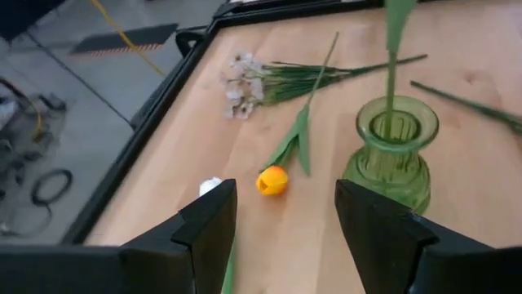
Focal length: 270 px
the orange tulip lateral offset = left: 0.1 centimetres
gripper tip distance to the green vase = 9.8 centimetres
